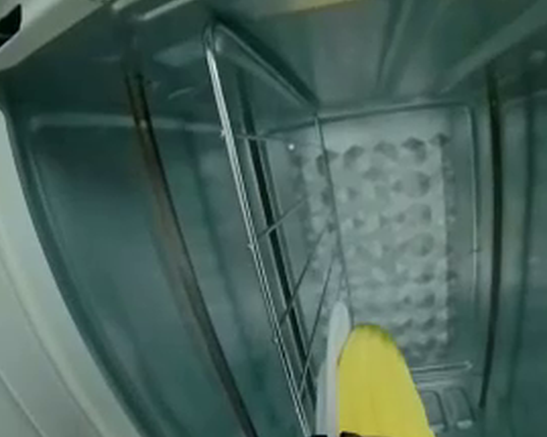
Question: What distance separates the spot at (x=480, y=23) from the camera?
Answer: About 9.3cm

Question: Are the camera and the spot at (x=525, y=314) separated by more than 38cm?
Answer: No

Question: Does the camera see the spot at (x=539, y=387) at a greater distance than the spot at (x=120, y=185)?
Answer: Yes

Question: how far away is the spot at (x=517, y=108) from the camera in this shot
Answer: About 18.4cm

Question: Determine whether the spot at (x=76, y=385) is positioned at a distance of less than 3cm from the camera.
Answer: No

